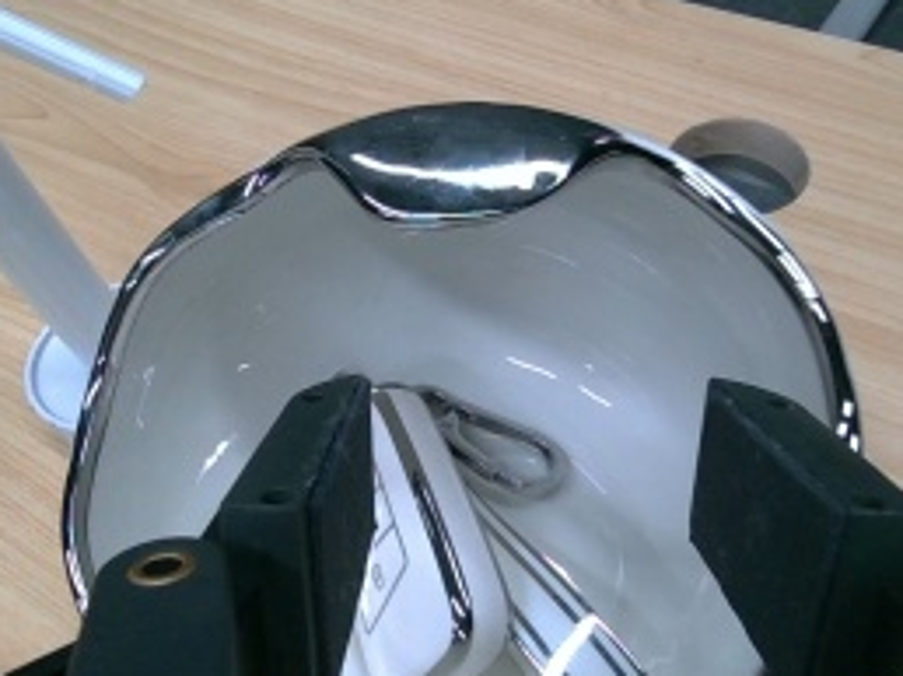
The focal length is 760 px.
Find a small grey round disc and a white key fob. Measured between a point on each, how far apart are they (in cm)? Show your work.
Small grey round disc: at (757, 159), depth ≈ 27.7 cm
White key fob: at (425, 558), depth ≈ 15.2 cm
Difference in the image plane ≈ 16.6 cm
Depth difference = 27.7 − 15.2 = 12.5 cm
Distance = √(difference in the image plane² + depth difference²) = √(16.6² + 12.5²) = 20.8 cm
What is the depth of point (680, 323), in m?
0.15
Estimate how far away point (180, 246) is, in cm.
13.3
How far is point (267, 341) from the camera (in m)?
0.17
